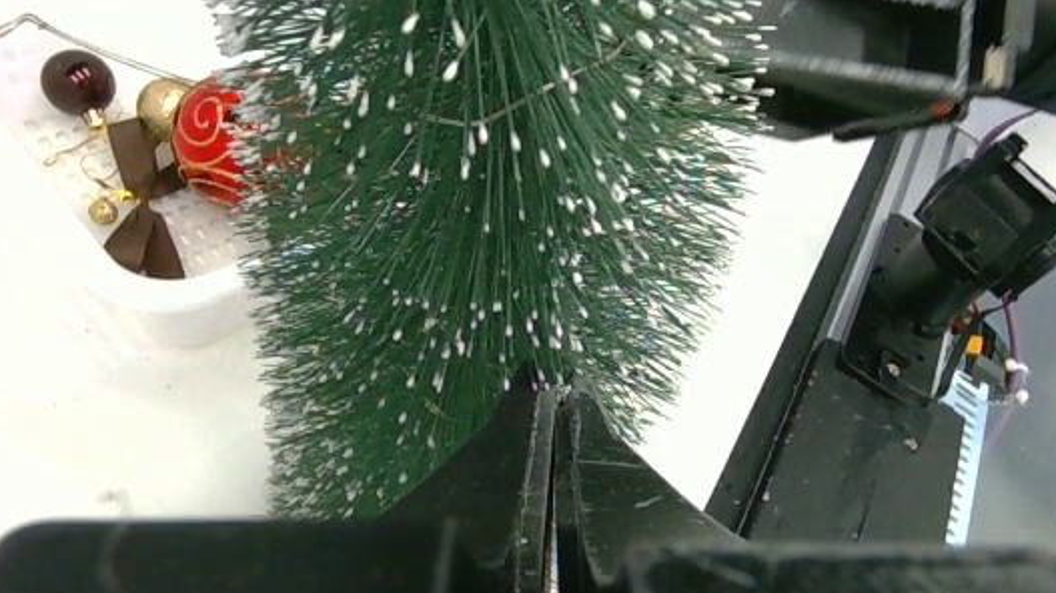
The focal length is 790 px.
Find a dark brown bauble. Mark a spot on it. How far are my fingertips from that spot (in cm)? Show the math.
Where the fingertips would meet: at (551, 388), depth ≈ 14.9 cm
Dark brown bauble: at (77, 81), depth ≈ 43.4 cm
Ahead = object depth - fingertip depth = 43.4 - 14.9 = 28.5 cm
Right of the fingertips ≈ -26.4 cm
Down from the fingertips ≈ -13.5 cm
Straight-line distance = sqrt(ahead^2 + right^2 + down^2) = sqrt(28.5^2 + (-26.4)^2 + (-13.5)^2) = 41.1 cm
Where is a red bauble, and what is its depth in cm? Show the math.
Pixel: (205, 127)
Edges: (210, 81), (210, 197)
Apparent size = 197 - 81 = 116 px
Actual size ≈ 6.3 cm
Distance from the camera = focal length * actual size / apparent size = 790 * 6.3 / 116 = 42.9 cm
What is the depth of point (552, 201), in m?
0.145
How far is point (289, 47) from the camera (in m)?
0.139
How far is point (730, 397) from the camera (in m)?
0.502
